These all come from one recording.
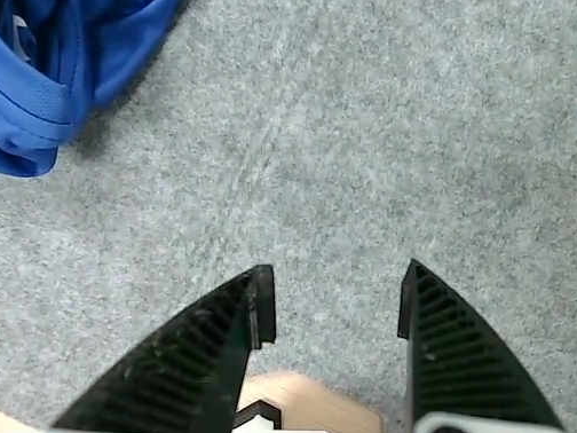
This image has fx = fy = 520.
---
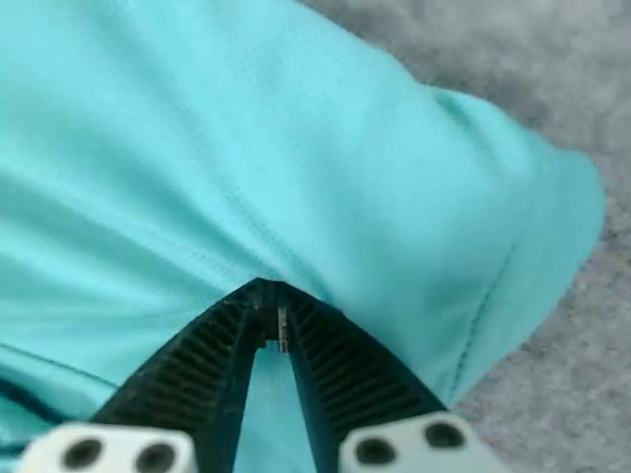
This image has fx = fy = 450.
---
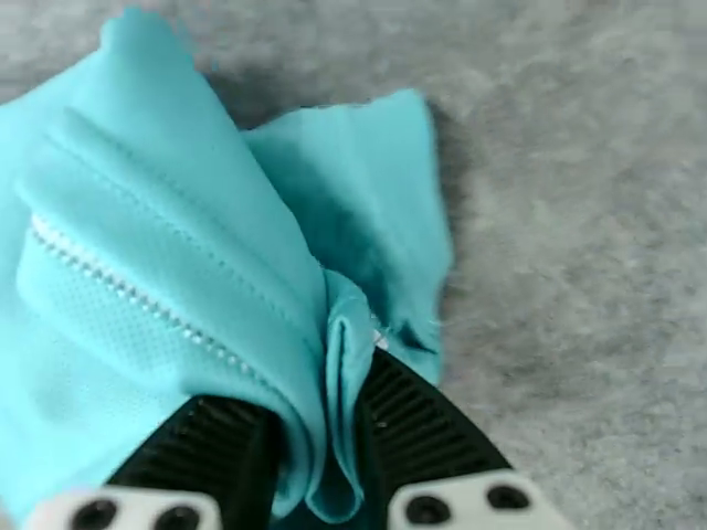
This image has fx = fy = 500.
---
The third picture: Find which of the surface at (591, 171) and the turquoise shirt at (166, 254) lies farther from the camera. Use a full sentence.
Of the surface at (591, 171) and the turquoise shirt at (166, 254), the one sitting further away is the surface at (591, 171).
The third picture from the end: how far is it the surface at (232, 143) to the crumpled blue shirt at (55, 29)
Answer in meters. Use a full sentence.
In the real scene, the surface at (232, 143) and the crumpled blue shirt at (55, 29) are separated by 0.089 m, point to point.
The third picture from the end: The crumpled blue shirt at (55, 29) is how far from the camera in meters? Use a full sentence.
The crumpled blue shirt at (55, 29) has a depth from the camera of 0.211 m.
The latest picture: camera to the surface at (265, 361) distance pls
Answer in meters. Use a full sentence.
The surface at (265, 361) sits 0.102 m from the camera.
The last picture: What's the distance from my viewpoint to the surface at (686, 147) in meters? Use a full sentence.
The range from the camera to the surface at (686, 147) is 0.150 m.
